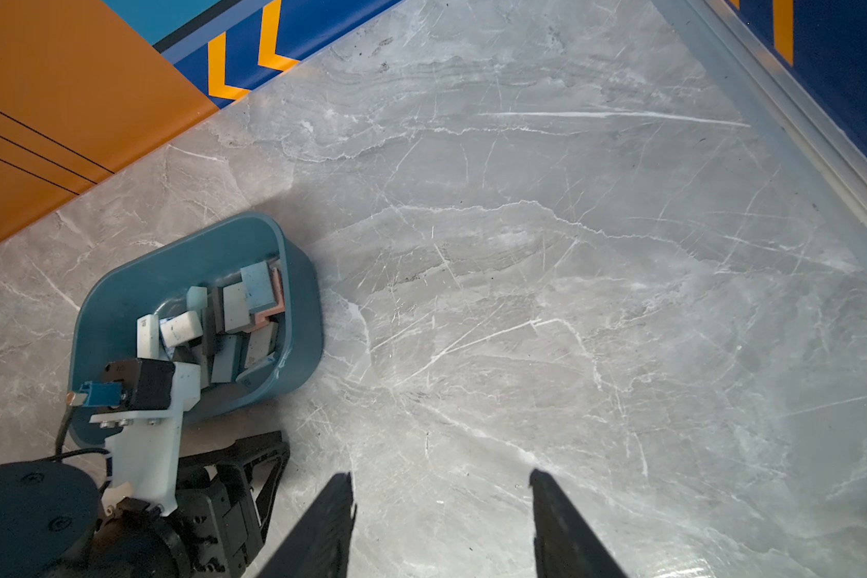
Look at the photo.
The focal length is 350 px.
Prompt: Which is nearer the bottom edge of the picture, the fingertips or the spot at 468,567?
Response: The spot at 468,567.

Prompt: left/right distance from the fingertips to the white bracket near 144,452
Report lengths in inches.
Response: 7.7 in to the left.

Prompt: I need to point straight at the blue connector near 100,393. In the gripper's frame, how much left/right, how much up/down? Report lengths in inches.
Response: 8.7 in to the left; 2.5 in down.

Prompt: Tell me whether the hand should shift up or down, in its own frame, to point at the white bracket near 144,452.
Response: Down.

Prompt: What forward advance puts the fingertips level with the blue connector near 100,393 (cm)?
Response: About 10.8 cm.

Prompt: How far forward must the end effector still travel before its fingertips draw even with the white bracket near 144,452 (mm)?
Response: About 96 mm.

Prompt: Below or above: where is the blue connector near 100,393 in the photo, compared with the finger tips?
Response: Above.

